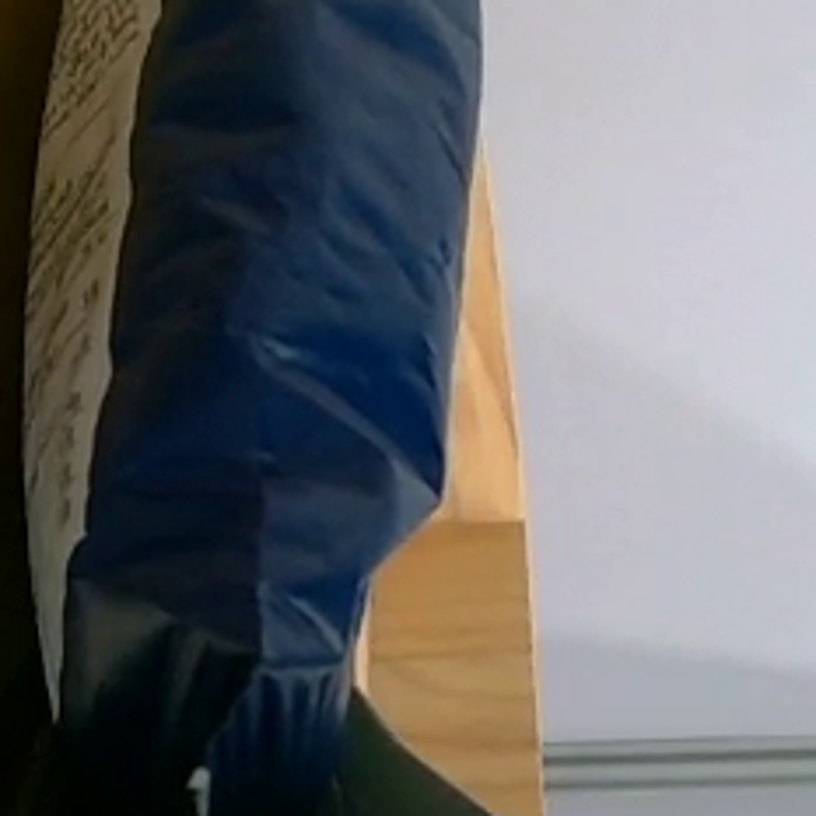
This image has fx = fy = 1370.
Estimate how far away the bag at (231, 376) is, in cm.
11.2
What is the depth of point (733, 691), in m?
0.959
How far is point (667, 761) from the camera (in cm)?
104.7
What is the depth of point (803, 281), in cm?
57.4
